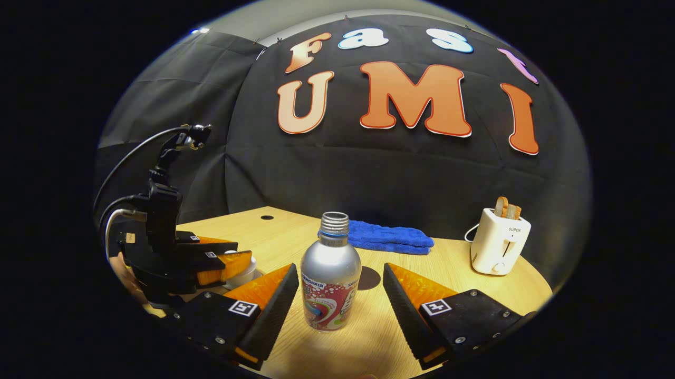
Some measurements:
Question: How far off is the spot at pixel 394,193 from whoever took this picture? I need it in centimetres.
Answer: 51.7

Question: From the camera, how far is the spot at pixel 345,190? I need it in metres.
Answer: 0.591

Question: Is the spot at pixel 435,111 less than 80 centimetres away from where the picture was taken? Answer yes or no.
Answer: yes

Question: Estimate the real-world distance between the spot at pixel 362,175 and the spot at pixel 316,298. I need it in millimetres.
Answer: 465

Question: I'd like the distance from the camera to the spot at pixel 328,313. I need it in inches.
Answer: 5.6

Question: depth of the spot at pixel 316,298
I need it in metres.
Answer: 0.140

